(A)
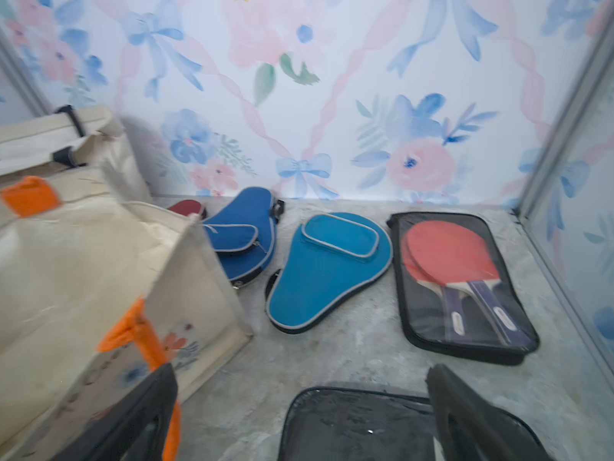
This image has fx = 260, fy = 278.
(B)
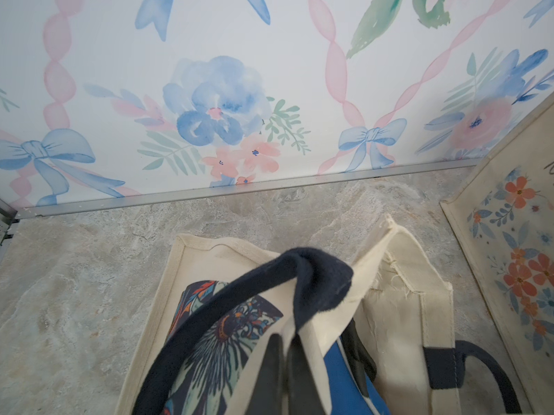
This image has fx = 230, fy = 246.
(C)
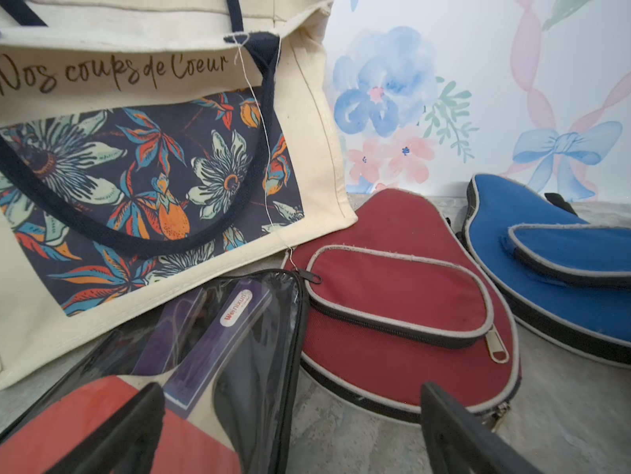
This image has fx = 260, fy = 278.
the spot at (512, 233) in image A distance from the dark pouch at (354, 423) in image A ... 20.6 inches
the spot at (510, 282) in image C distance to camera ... 10.0 inches
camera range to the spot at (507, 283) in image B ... 13.1 inches
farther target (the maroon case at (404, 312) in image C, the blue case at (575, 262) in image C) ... the blue case
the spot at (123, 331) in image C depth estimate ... 8.0 inches
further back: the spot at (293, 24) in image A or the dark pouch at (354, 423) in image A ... the spot at (293, 24) in image A
